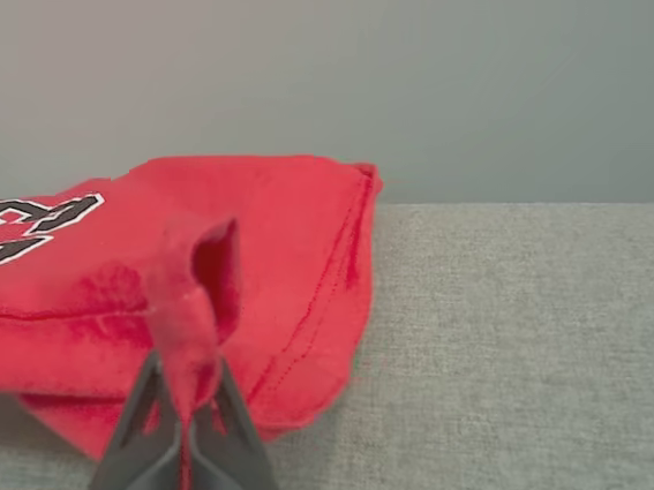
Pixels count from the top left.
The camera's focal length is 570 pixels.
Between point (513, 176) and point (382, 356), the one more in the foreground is point (382, 356).
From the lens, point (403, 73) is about 43 centimeters away.
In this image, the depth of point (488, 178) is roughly 49 centimeters.
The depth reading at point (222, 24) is 40 centimeters.
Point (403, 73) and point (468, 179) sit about 11 centimeters from each other.
